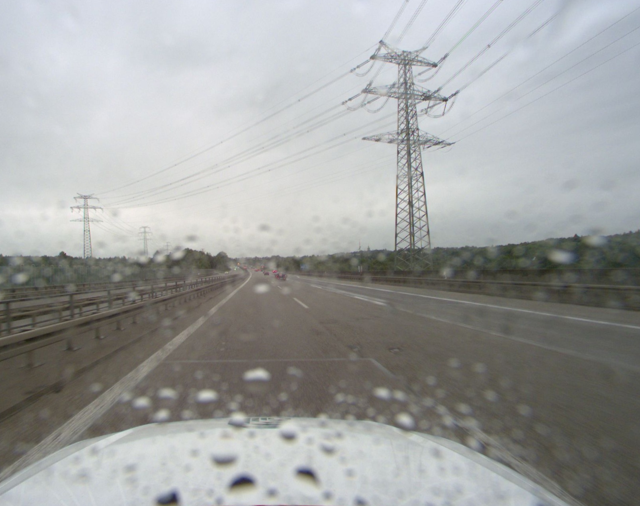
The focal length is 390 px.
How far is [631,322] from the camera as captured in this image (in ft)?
39.6

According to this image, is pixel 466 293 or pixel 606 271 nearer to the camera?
pixel 606 271

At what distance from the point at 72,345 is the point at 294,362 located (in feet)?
14.2

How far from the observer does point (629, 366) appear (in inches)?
266

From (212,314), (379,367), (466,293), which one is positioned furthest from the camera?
(466,293)

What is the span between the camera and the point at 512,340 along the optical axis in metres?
8.88

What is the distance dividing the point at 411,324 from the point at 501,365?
4.64 meters

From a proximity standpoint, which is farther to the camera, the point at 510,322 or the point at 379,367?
the point at 510,322

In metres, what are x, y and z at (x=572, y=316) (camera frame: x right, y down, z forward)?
(7.55, 1.97, 13.32)

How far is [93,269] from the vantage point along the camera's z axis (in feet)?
176

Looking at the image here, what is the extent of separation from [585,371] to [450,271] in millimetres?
27718

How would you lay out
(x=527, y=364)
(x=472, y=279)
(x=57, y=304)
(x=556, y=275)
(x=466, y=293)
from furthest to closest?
(x=472, y=279)
(x=466, y=293)
(x=556, y=275)
(x=57, y=304)
(x=527, y=364)

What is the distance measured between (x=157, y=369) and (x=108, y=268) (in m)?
63.4

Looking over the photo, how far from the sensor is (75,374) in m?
5.25

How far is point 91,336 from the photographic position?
813 cm

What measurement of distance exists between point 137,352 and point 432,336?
6.50 m

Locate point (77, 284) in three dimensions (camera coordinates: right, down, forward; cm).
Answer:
(-3349, 420, 4834)

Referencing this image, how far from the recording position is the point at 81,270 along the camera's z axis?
164ft

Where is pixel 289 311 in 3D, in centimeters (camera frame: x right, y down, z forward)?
(-124, 220, 1450)

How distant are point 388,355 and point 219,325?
551 centimetres

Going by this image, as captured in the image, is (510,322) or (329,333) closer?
(329,333)

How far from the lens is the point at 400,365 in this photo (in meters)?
6.49

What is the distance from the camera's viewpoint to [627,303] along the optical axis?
16.8 m
